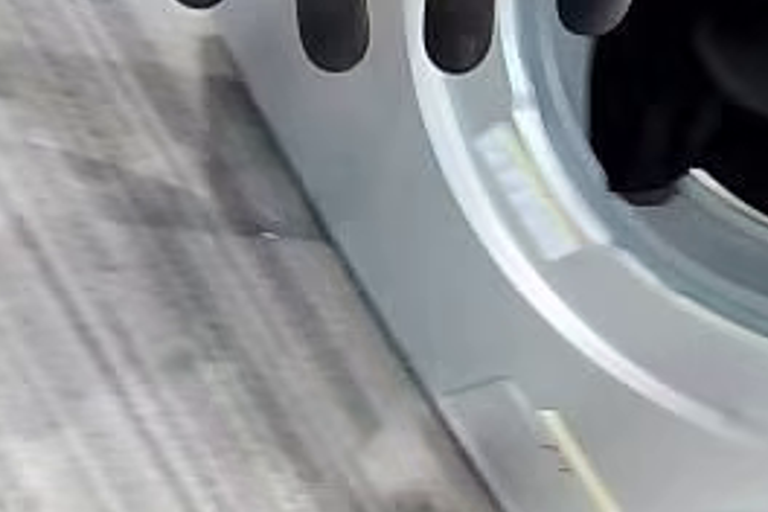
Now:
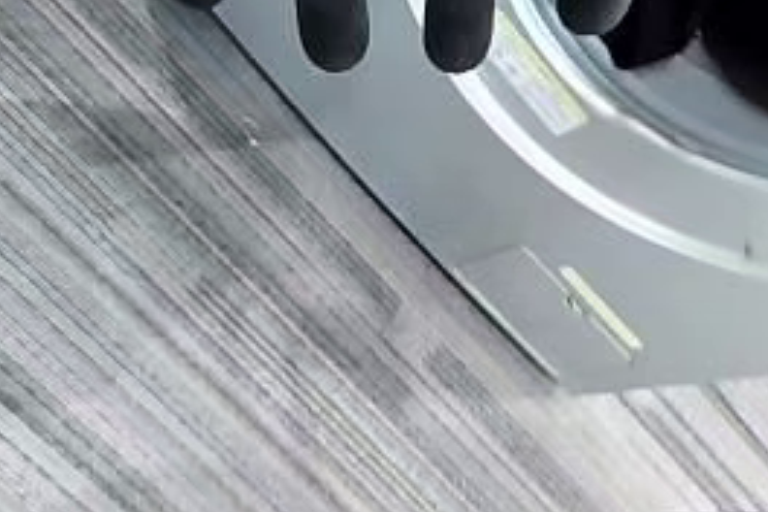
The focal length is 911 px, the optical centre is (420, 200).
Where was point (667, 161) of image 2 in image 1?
[656, 301]
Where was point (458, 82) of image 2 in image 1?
[459, 194]
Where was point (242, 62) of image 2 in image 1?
[275, 160]
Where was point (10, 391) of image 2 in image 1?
out of view
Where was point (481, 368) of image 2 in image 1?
out of view
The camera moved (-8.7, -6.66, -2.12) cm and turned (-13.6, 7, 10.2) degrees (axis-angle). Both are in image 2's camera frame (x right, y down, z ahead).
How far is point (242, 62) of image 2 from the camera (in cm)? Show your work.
In image 1: (275, 160)
Lens distortion: small
With the camera's turn undone = (275, 160) rotated by (13.6, -7, -10.2) degrees = (125, -28)
Disparity in x = 125 - 242 = -117 px
Pixels from centre = 125 - 420 = -295 px
Depth = (focal length * move right - pixels from centre * move ahead) / disparity = (911 * (-8.7) - (-295) * (-2.12)) / (-117) = (-7925.7 - 625.4) / (-117) = -8551.1 / (-117) = 73.1 cm
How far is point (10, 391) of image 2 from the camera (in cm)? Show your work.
In image 1: out of view, so can't triangulate
Estimated depth ≈ 57.6 cm
